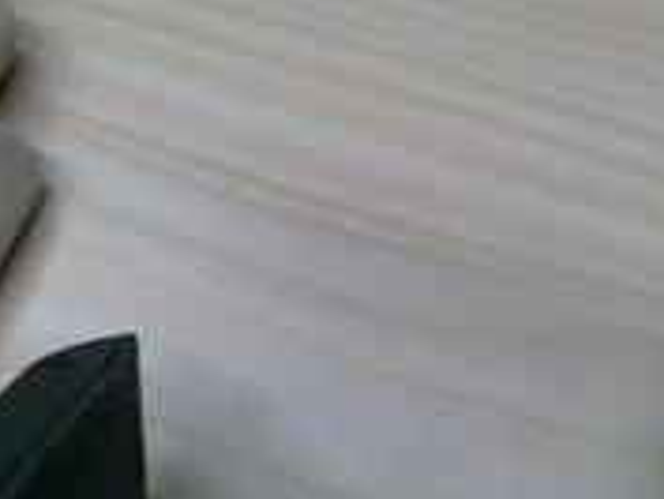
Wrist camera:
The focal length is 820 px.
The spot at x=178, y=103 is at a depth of 144 mm.
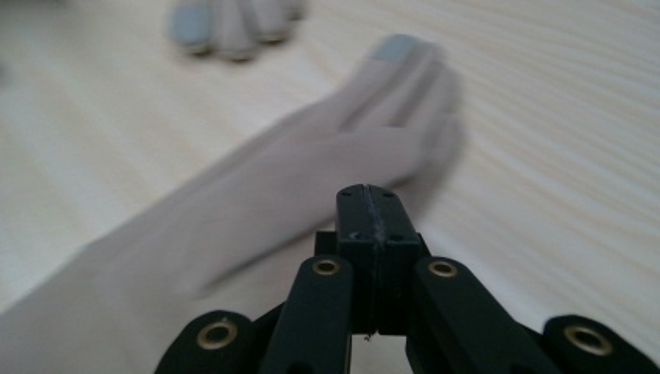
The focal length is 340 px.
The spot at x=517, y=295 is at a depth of 132 mm.
